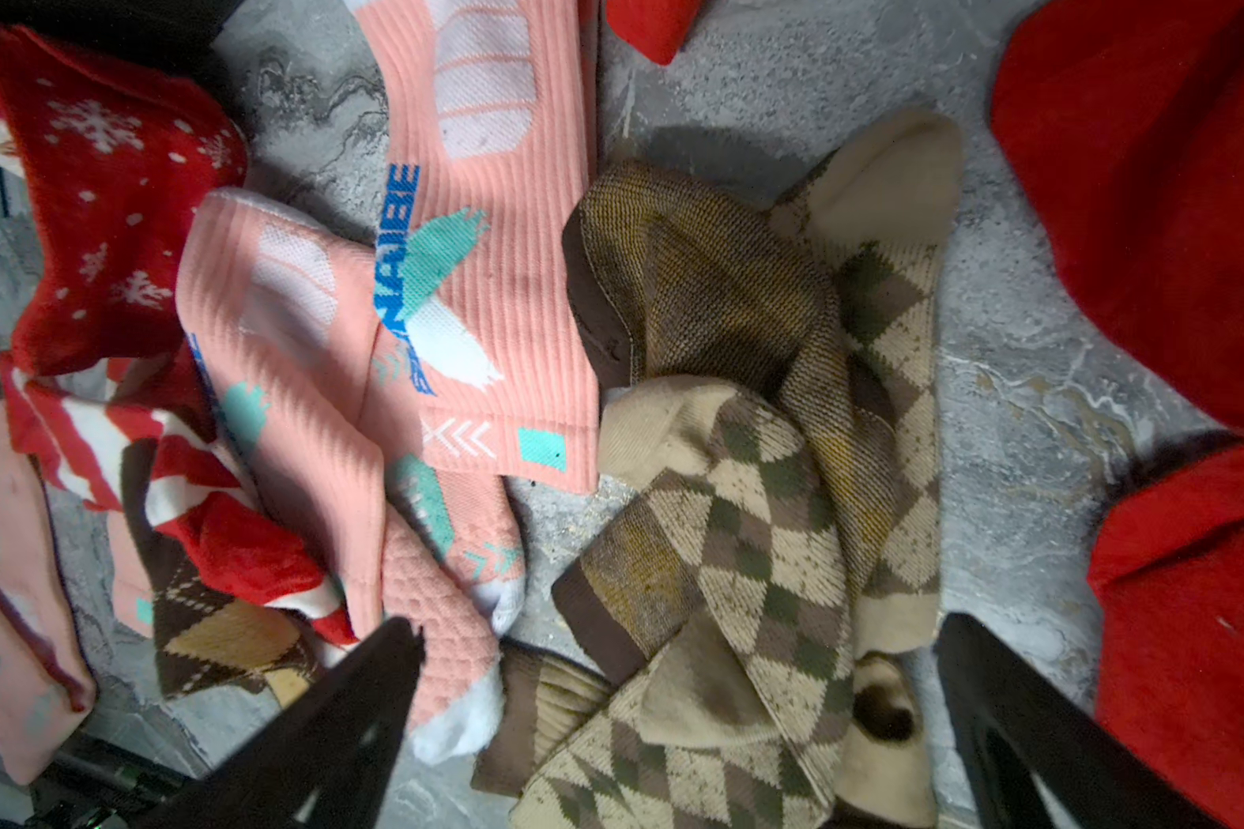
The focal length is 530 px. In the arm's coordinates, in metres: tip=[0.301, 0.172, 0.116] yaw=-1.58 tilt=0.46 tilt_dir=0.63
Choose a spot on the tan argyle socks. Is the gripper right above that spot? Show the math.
Tan argyle socks: pixel (769, 497)
Where the gripper would land: (756, 505)
Error right in the picture ≈ 0.004 m
Error up in the picture ≈ 0.004 m
Picture right, in the arm's axes = (cos(yaw), sin(yaw)) = (cos(-1.58), sin(-1.58)) = (-0.009, -1.000)
Picture up, in the arm's axes = (-sin(yaw), cos(yaw)) = (1.000, -0.009)
Move = error right × picture right + error up × picture up = 0.004 × (-0.009, -1.000) + 0.004 × (1.000, -0.009) = (0.004, -0.004) m
Target = tip + move = (0.301, 0.172) + (0.004, -0.004) = (0.305, 0.168) m
Distance to move = √(0.004² + (-0.004)²) = 0.006 m
Lined up (within 0.02 m)? 0.006 < 0.02, so yes
